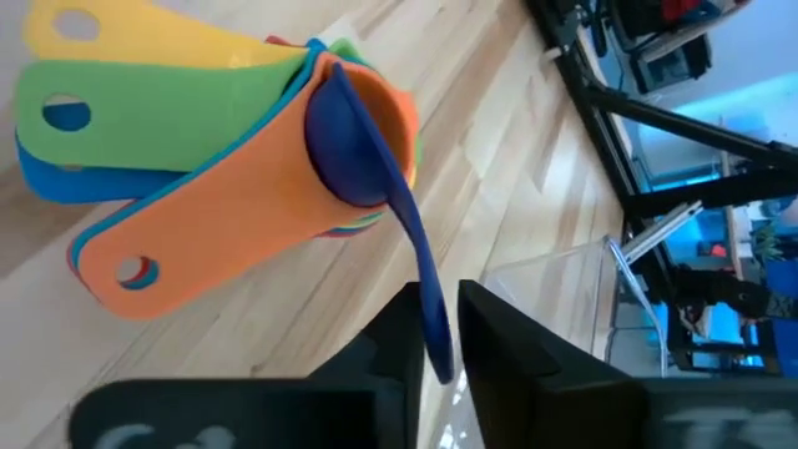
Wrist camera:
Query: Determine how far the end effector tips are from the small dark blue cup near (350,144). Give it in centimetres.
Result: Roughly 6.1 centimeters
